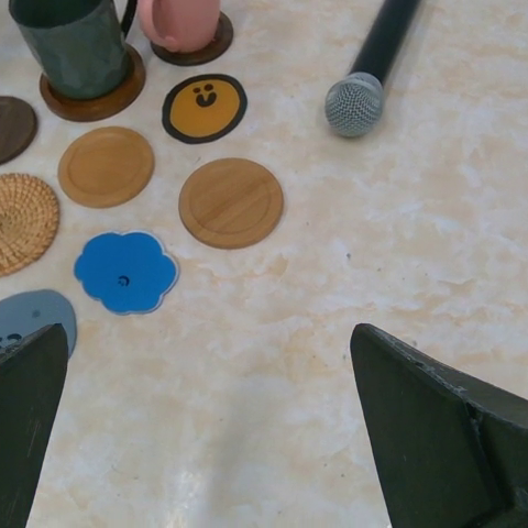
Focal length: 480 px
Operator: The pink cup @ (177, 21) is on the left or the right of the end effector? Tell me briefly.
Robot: From what I can see, left.
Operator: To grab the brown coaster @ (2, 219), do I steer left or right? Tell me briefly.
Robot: Pretty sure it's left.
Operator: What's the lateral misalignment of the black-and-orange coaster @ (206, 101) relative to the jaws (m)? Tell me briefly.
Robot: 0.010 m to the left, roughly.
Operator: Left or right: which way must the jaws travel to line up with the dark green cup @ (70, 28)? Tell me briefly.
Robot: I'd say left.
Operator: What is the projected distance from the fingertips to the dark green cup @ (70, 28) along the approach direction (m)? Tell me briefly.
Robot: About 0.329 m along the axis.
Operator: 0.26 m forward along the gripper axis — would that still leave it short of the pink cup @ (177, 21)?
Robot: yes
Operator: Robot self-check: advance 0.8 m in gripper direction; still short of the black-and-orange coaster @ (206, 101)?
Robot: no
